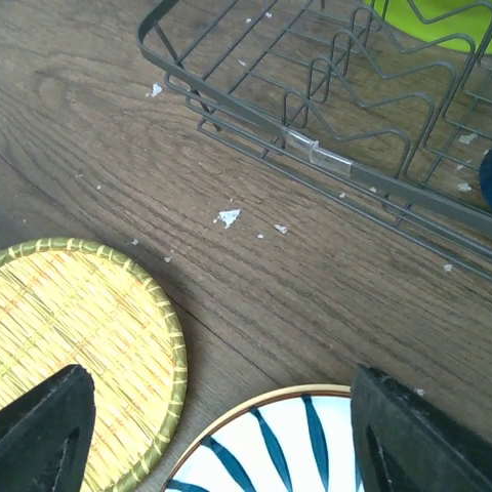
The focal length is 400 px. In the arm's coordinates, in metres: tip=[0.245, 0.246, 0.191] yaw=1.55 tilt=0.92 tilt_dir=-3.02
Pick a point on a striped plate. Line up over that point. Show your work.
Striped plate: pixel (285, 441)
Going straight down, the gripper lands at: (269, 422)
Error right in the picture ≈ 0.008 m
Error up in the picture ≈ -0.010 m
Picture right, in the arm's axes = (cos(yaw), sin(yaw)) = (cos(1.55), sin(1.55)) = (0.021, 1.000)
Picture up, in the arm's axes = (-sin(yaw), cos(yaw)) = (-1.000, 0.021)
Move = error right × picture right + error up × picture up = 0.008 × (0.021, 1.000) + (-0.010) × (-1.000, 0.021) = (0.010, 0.008) m
Target = tip + move = (0.245, 0.246) + (0.010, 0.008) = (0.255, 0.254) m
Length of the move = √(0.010² + 0.008²) = 0.013 m
Lined up before moving (within 0.02 m)? 0.013 < 0.02, so yes
